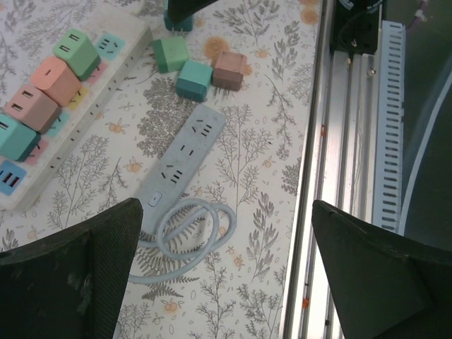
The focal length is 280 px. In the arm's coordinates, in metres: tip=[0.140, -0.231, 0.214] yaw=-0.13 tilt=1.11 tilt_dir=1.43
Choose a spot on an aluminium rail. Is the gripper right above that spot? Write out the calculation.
Aluminium rail: at (353, 141)
Going straight down, the gripper lands at: (223, 223)
Gap right in the picture ~ 0.183 m
Gap up in the picture ~ 0.115 m
Picture right, in the arm's axes = (cos(yaw), sin(yaw)) = (cos(-0.13), sin(-0.13)) = (0.992, -0.130)
Picture up, in the arm's axes = (-sin(yaw), cos(yaw)) = (0.130, 0.992)
Move = gap right * picture right + gap up * picture up = 0.183 * (0.992, -0.130) + 0.115 * (0.130, 0.992) = (0.196, 0.090) m
Goal = tip + move = (0.140, -0.231) + (0.196, 0.090) = (0.336, -0.141) m
Distance to move = sqrt(0.196**2 + 0.090**2) = 0.216 m
Lined up (within 0.02 m)? 0.216 >= 0.02, so no
